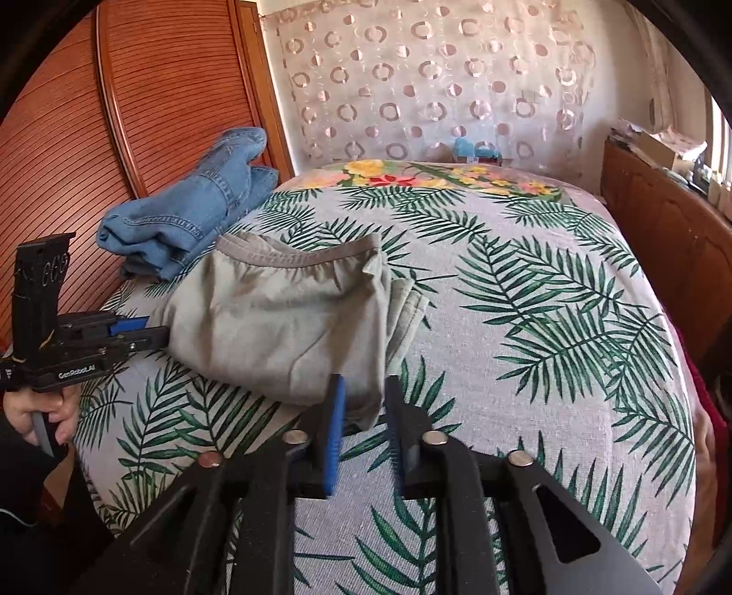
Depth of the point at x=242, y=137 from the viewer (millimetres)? 395
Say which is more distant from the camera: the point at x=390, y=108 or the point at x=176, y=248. point at x=390, y=108
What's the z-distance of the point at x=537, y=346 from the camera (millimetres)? 177
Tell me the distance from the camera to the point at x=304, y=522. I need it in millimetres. 126
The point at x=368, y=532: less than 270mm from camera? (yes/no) yes
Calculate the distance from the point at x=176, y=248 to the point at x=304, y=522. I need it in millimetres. 358
